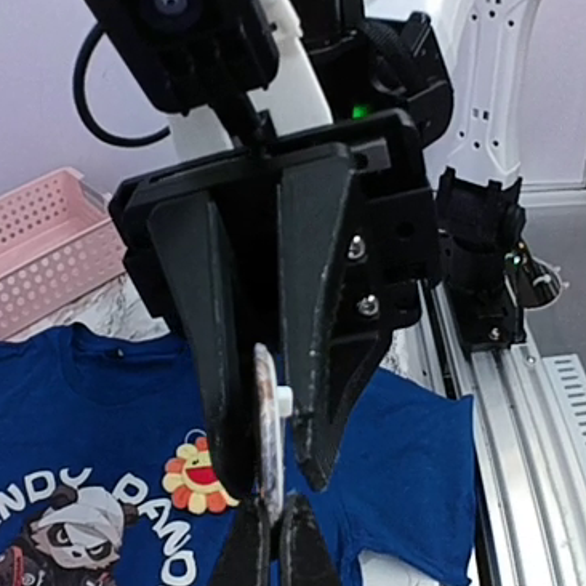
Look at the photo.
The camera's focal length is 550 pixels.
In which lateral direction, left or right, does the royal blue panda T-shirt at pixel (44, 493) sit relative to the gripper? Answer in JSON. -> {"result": "left"}
